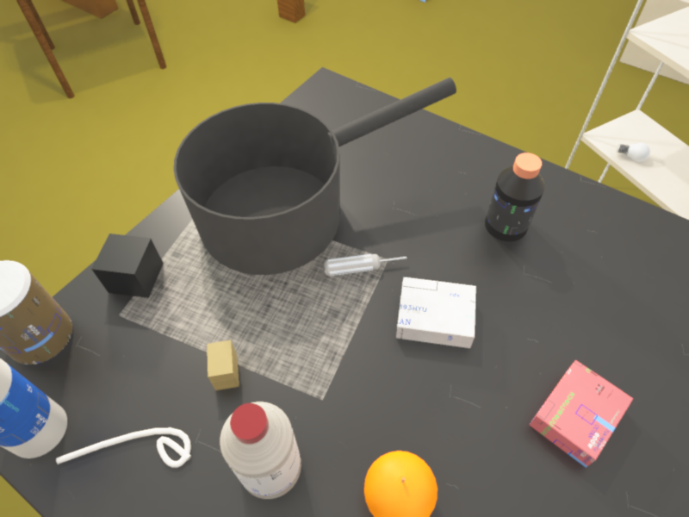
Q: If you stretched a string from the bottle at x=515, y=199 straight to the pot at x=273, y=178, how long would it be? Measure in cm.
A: 33.9 cm
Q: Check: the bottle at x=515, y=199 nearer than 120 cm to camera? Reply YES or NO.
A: YES
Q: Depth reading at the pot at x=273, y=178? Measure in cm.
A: 77.9 cm
